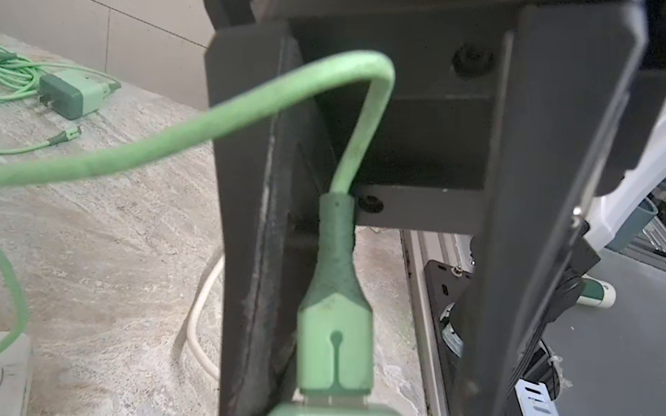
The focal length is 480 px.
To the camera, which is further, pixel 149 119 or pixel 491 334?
pixel 149 119

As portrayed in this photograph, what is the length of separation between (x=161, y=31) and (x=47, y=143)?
24.6 cm

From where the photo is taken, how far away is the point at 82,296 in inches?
13.47

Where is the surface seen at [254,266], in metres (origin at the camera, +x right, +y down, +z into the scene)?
(-0.015, 0.011, 0.090)

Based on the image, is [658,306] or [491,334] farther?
[658,306]

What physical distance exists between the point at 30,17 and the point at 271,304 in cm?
69.8

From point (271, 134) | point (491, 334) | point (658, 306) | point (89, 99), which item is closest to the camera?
point (491, 334)

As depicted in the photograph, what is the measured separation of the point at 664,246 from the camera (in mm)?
862

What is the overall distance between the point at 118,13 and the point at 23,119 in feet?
0.716

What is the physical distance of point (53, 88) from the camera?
0.491m

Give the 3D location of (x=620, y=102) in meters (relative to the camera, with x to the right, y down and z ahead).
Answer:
(0.046, -0.015, 0.082)

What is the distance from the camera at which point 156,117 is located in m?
0.564

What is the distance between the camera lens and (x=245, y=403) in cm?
8.4

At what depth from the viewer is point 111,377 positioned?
0.302m

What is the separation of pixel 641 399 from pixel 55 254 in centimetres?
58.0

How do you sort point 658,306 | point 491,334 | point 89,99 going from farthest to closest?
point 658,306 → point 89,99 → point 491,334

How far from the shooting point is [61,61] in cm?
57.5

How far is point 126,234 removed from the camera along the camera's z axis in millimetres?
408

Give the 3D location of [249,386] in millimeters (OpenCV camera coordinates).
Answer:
(-16, 31, 85)

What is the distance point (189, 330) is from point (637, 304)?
2.017 ft

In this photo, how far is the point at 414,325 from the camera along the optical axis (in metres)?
0.458
